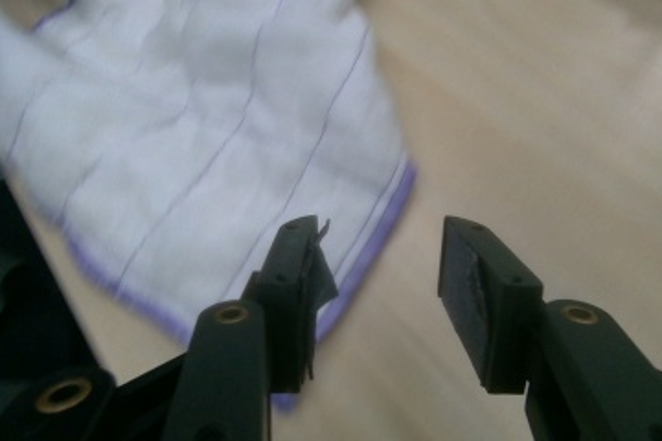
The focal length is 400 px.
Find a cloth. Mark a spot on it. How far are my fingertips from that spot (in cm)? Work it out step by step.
Where the fingertips would meet: at (374, 243), depth ~ 11.2 cm
Cloth: at (188, 120), depth ~ 20.3 cm
Forward = object depth - fingertip depth = 20.3 - 11.2 = 9.1 cm
Right of the fingertips ~ -8.8 cm
Down from the fingertips ~ -5.8 cm
Total distance = sqrt(forward**2 + right**2 + down**2) = sqrt(9.1**2 + (-8.8)**2 + (-5.8)**2) = 13.9 cm
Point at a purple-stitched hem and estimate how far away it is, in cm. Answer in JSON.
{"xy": [388, 223], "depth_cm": 16.7}
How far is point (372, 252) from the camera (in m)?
0.162
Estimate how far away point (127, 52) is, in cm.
23.2
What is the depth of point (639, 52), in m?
0.196
